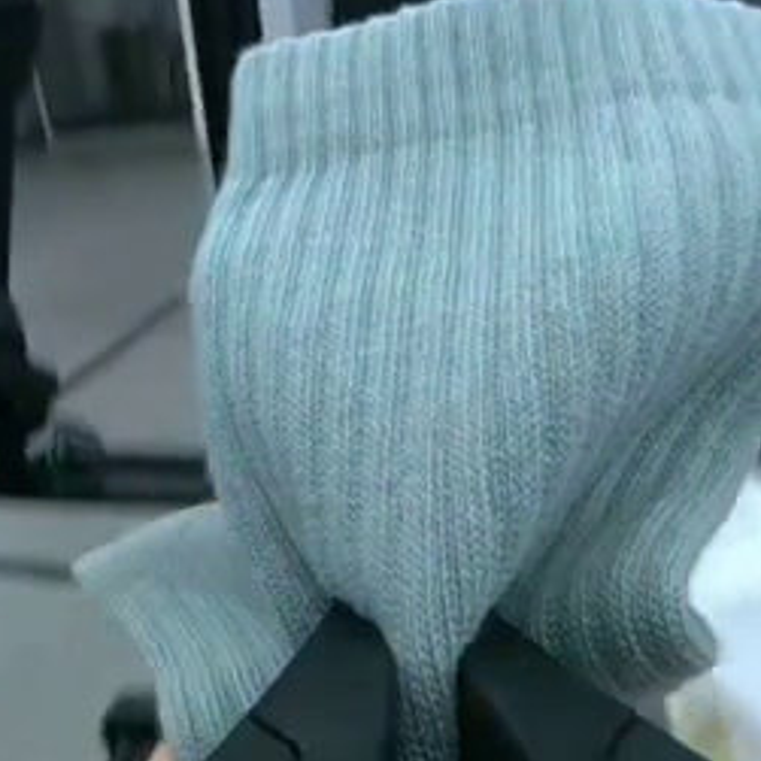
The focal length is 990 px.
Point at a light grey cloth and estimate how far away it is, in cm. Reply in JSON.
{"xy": [532, 253], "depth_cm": 9.6}
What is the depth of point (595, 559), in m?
0.10
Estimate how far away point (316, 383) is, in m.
0.10
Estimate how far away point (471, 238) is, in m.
0.10
